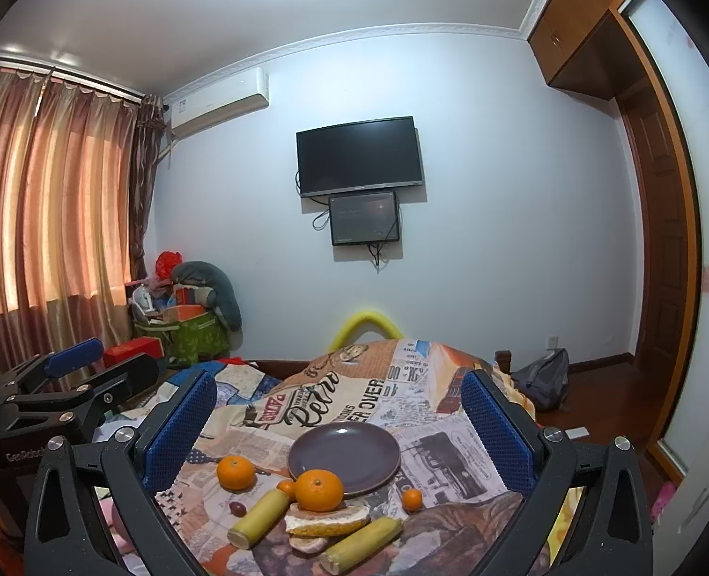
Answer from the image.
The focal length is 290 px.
Q: What's the depth of the spot at (406,47) in this frame? A rough figure will do.
A: About 1.5 meters.
Q: What's the depth of the spot at (207,233) in this frame? A rough figure will do.
A: About 1.9 meters.
Q: What's the depth of the spot at (524,360) in this frame? A rough figure will do.
A: About 1.6 meters.
Q: What's the depth of the spot at (334,284) in this frame? A rough figure will do.
A: About 1.8 meters.
Q: What's the depth of the spot at (420,65) in this frame? A rough figure will do.
A: About 1.5 meters.
